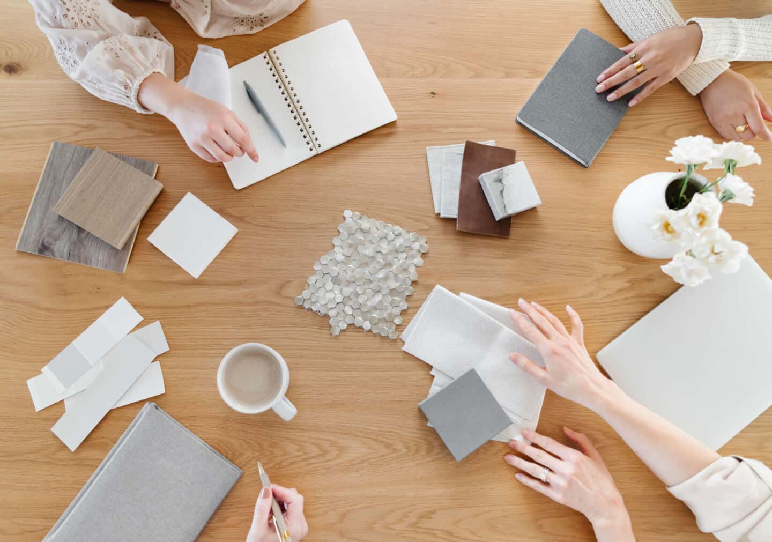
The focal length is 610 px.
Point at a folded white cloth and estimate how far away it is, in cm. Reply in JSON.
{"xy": [475, 348], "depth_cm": 79.2}
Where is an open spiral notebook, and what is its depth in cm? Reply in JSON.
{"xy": [305, 100], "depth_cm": 84.9}
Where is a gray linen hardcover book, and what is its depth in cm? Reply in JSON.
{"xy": [576, 99], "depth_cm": 84.1}
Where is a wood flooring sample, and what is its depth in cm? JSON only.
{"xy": [61, 229], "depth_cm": 81.3}
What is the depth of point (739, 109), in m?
0.828
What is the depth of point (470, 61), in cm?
86.1
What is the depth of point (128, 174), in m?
0.812
